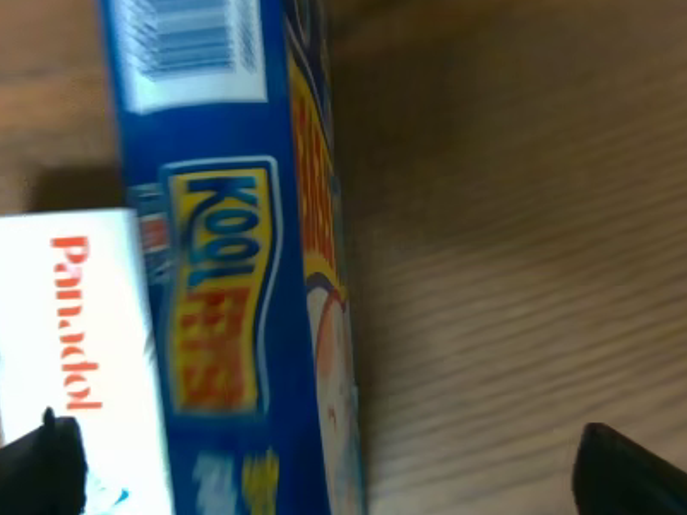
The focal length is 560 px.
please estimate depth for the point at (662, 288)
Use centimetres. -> 18.3cm.
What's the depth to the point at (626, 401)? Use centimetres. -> 18.5cm.
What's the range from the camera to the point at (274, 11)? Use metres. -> 0.072m.
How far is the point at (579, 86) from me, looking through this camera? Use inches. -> 7.0in.
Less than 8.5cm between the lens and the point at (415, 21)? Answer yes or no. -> No.
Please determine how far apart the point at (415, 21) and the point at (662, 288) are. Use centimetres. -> 11.7cm.
